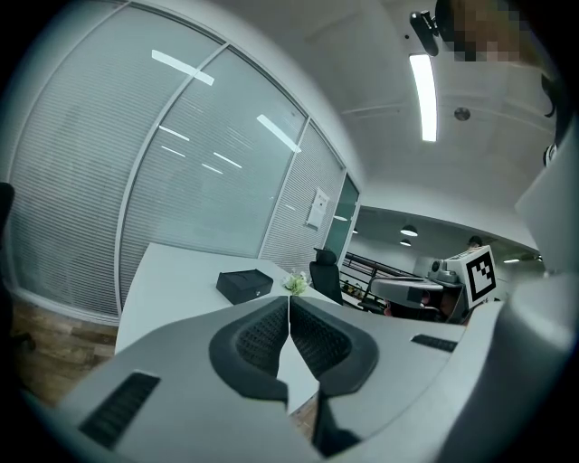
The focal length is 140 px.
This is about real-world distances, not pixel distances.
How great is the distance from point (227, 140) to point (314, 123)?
1.174 m

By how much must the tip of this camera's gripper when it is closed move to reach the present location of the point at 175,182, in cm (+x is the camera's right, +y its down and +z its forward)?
(-77.6, -37.5, 61.8)

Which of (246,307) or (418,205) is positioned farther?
(418,205)

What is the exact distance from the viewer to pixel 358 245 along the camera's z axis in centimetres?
384.5

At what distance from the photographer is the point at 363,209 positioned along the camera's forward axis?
12.270 ft

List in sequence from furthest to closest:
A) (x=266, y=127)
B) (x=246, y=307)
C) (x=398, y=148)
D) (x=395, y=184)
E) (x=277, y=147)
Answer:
1. (x=395, y=184)
2. (x=398, y=148)
3. (x=277, y=147)
4. (x=266, y=127)
5. (x=246, y=307)

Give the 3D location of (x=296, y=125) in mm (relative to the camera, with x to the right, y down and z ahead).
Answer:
(57, -1175, 1310)

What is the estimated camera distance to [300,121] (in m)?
1.339

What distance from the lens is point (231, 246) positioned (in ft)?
3.673

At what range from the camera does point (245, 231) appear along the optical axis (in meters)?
1.195

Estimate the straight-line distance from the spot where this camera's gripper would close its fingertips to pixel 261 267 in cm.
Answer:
105.4

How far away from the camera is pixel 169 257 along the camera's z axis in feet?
2.040

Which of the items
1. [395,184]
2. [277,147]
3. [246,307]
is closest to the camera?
[246,307]

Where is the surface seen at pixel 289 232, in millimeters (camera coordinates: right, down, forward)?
(-25, 30, 1608)

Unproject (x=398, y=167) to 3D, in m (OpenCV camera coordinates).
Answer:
(2.768, -1.619, 2.823)

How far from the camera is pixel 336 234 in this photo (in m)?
2.693

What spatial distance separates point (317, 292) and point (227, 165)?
1.181m

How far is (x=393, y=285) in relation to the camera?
15.5 centimetres

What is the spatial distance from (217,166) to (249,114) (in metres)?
0.549

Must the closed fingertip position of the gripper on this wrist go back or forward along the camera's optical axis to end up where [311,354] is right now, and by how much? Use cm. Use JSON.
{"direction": "back", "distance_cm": 3.5}

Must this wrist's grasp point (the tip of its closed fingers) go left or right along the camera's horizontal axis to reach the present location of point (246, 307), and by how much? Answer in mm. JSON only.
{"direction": "left", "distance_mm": 38}

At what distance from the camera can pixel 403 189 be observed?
103.77 inches

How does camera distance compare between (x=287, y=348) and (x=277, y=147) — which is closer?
(x=287, y=348)

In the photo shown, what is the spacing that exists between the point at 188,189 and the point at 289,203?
3.235 feet

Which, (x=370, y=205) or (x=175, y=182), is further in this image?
(x=370, y=205)

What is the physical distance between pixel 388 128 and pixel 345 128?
98.3 cm

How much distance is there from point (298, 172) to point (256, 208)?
0.689m
